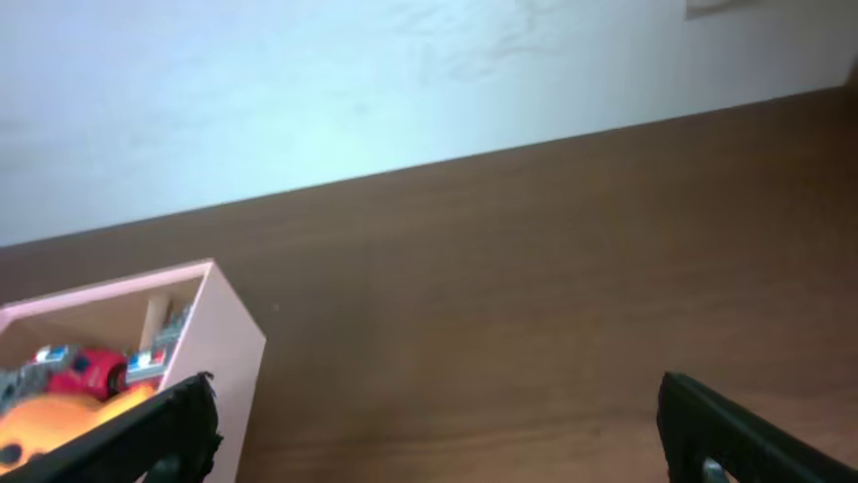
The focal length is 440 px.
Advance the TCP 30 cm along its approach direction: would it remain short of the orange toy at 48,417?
Nope

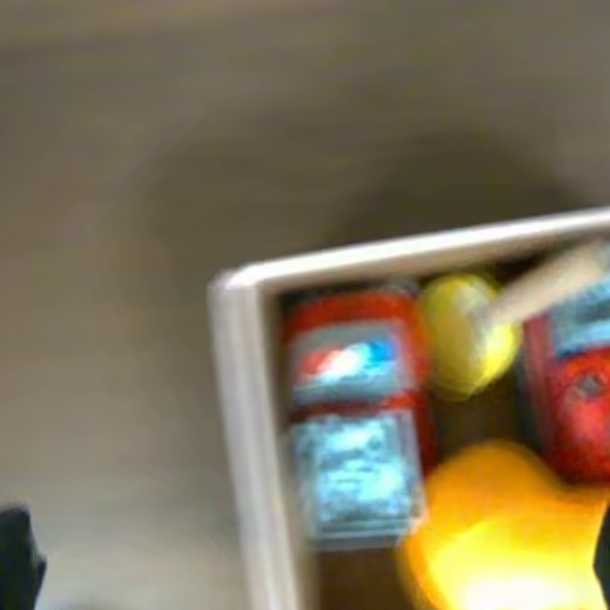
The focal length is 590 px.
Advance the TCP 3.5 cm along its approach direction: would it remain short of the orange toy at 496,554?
Yep

